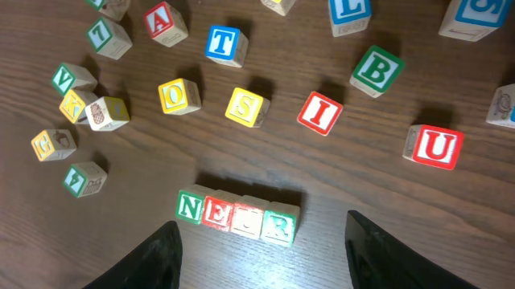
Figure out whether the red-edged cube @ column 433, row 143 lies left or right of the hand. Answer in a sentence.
Aligning the TCP with the red-edged cube @ column 433, row 143 requires a shift to the right.
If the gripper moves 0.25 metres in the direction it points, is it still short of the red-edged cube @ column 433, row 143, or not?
No
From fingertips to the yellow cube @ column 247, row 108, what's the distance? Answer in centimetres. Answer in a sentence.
The gap from the gripper tips to the yellow cube @ column 247, row 108 is around 16.2 centimetres.
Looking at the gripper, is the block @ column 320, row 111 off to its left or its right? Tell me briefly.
The block @ column 320, row 111 lies to the gripper's right.
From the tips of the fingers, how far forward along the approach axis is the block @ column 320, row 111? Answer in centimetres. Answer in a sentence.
To be level with the block @ column 320, row 111, the gripper must still advance 14.3 centimetres.
